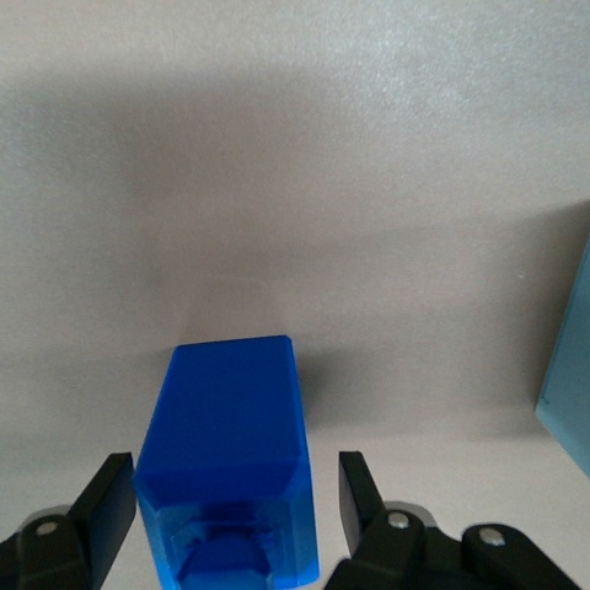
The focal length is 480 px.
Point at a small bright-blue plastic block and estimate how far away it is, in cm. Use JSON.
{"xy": [221, 479], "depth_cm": 11.8}
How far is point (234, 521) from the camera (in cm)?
11.6
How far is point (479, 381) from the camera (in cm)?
18.6
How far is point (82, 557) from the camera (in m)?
0.096
